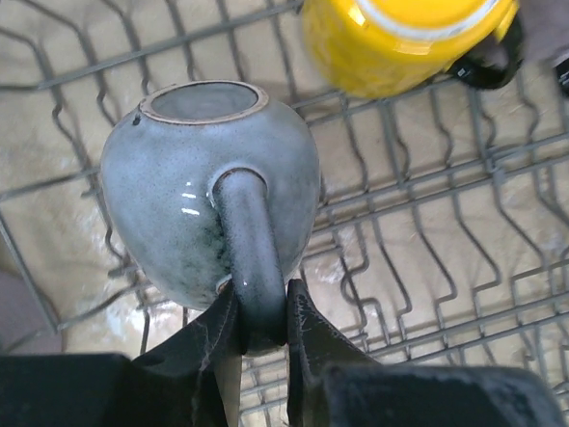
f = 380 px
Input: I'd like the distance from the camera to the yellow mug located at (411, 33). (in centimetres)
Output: 14.9cm
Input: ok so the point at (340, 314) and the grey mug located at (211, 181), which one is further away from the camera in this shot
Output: the point at (340, 314)
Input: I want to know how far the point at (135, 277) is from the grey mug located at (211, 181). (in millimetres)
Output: 163mm
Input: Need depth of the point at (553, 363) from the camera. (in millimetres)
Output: 285mm
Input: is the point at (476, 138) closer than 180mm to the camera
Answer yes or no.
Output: no
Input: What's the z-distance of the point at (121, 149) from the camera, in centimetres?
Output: 14.7cm
